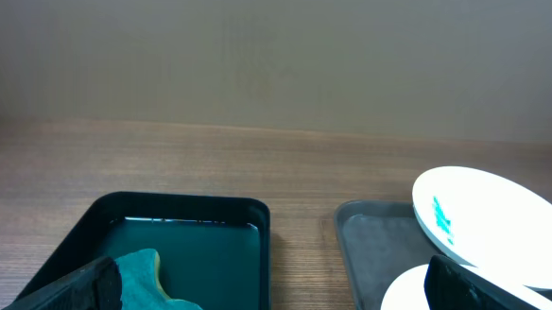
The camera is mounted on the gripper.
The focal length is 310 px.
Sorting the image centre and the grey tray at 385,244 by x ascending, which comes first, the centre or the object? the centre
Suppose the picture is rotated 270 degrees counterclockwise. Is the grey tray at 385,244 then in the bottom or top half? bottom
